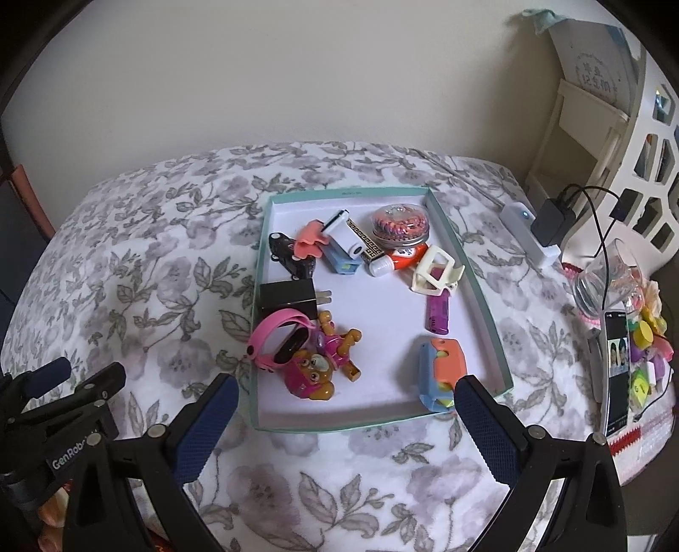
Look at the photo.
Give me the depth of the surface at (467, 274). Report lengths in inches. Tell me briefly.
Answer: Maybe 10.7 inches.
Find the little purple lighter and give the pixel. Answer absent if you can't see it.
Answer: (438, 312)
Does the photo show a shallow teal-rimmed white cardboard tray? Reply YES or NO.
Answer: YES
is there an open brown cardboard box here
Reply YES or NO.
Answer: NO
Point to a black charger block, then give the depth in inches. Answer absent if you can't see it.
Answer: (287, 297), 9.0 inches
Let me check the distance from the surface at (294, 426) to the surface at (327, 239). Report lengths in inches. Tell me briefly.
Answer: ~7.4 inches
